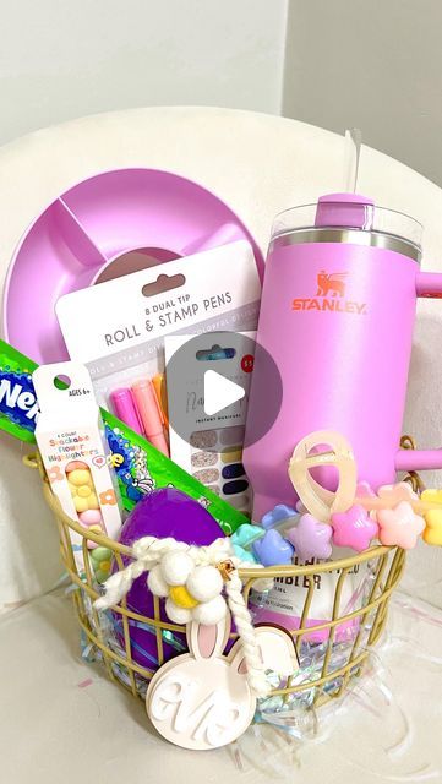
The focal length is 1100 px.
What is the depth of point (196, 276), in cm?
76.6
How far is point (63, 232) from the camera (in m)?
0.77
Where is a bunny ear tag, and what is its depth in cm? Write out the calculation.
Pixel: (211, 686)
Opposite edges: (159, 733), (278, 629)
Size in the image = √((278 − 159)² + (733 − 629)²) = 158 px
Physical size ≈ 9.1 cm
Distance from the camera = focal length × physical size / size in the image = 1100 × 9.1 / 158 = 63.4 cm
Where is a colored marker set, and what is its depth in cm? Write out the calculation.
Pixel: (147, 363)
Opposite edges: (152, 267), (235, 507)
Size in the image = √((235 − 152)² + (507 − 267)²) = 254 px
Physical size ≈ 17.6 cm
Distance from the camera = focal length × physical size / size in the image = 1100 × 17.6 / 254 = 76.2 cm
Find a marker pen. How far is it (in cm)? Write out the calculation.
Pixel: (149, 414)
Opposite edges: (140, 381), (163, 453)
Size in the image = √((163 − 140)² + (453 − 381)²) = 76 px
Physical size ≈ 5.2 cm
Distance from the camera = focal length × physical size / size in the image = 1100 × 5.2 / 76 = 75.3 cm
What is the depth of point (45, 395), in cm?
69.8
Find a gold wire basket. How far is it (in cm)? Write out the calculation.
Pixel: (326, 671)
Opposite edges: (72, 591), (385, 624)
Size in the image = √((385 − 72)² + (624 − 591)²) = 315 px
Physical size ≈ 19.7 cm
Distance from the camera = focal length × physical size / size in the image = 1100 × 19.7 / 315 = 68.8 cm
